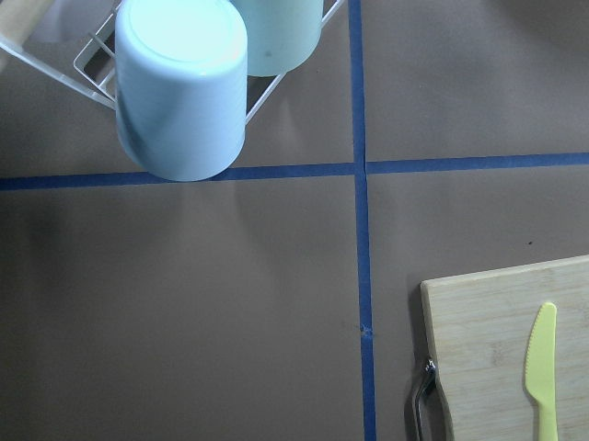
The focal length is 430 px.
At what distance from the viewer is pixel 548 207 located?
13.66 inches

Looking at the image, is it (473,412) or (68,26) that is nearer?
(68,26)

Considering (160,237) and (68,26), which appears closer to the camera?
(68,26)

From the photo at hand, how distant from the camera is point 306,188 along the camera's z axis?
1.131 ft

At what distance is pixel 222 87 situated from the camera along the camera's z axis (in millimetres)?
197

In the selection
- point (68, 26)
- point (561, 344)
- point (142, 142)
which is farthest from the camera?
point (561, 344)

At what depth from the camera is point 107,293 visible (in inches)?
13.63

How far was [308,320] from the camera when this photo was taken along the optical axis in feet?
1.145

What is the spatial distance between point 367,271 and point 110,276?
208mm

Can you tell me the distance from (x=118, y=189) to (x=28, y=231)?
0.081 metres

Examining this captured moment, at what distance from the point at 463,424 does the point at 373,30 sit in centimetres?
32.2

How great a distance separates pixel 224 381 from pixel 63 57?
0.291m

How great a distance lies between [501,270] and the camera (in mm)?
341

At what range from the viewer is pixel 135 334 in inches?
13.70

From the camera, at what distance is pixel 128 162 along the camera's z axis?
1.124ft

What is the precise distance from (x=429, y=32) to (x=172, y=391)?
35.7 centimetres

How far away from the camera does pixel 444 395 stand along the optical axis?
34.0 centimetres

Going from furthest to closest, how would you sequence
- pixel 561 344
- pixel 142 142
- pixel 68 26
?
pixel 561 344 → pixel 68 26 → pixel 142 142

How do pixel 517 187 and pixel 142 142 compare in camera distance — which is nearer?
pixel 142 142

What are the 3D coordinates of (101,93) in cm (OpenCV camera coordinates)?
(-15.4, -10.4, 34.2)

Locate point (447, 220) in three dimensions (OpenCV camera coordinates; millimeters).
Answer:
(124, -2, 347)

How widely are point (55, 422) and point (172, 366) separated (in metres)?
0.107

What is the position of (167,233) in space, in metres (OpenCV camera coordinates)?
(-0.102, 0.009, 0.345)
